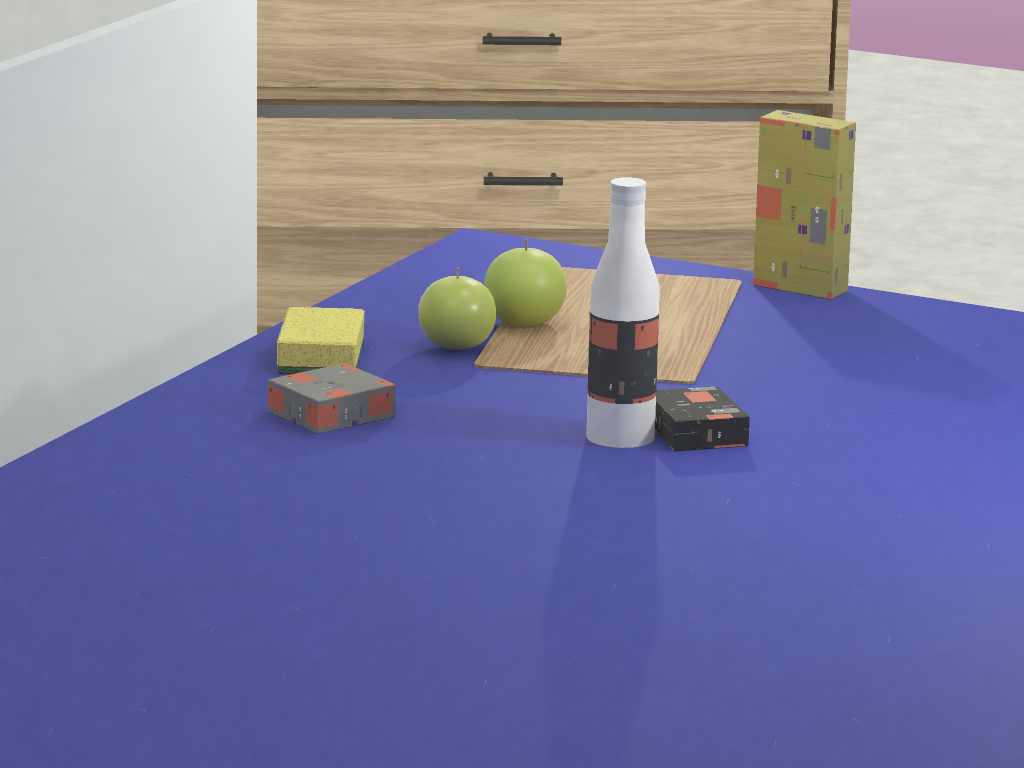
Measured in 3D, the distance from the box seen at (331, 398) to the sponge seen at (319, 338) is 0.17m.
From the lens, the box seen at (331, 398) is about 3.36m away.
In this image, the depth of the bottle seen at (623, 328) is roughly 3.31m.
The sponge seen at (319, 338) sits 3.53m from the camera.
